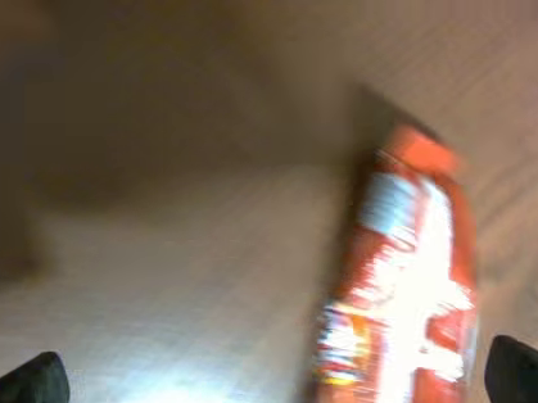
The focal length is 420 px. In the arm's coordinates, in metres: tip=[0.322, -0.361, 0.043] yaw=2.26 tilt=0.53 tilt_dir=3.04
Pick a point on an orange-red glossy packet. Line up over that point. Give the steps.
Orange-red glossy packet: pixel (399, 308)
Where the gripper would land: (208, 319)
Offset right in the picture ≈ 0.074 m
Offset up in the picture ≈ 0.000 m
Picture right, in the arm's axes = (cos(yaw), sin(yaw)) = (cos(2.26), sin(2.26)) = (-0.636, 0.772)
Picture up, in the arm's axes = (-sin(yaw), cos(yaw)) = (-0.772, -0.636)
Move = offset right · picture right + offset up · picture up = 0.074 · (-0.636, 0.772) + 0.000 · (-0.772, -0.636) = (-0.047, 0.057) m
Target = tip + move = (0.322, -0.361) + (-0.047, 0.057) = (0.275, -0.304) m
Length of the move = √((-0.047)² + 0.057²) = 0.074 m
Already lined up (within 0.02 m)? 0.074 ≥ 0.02, so no
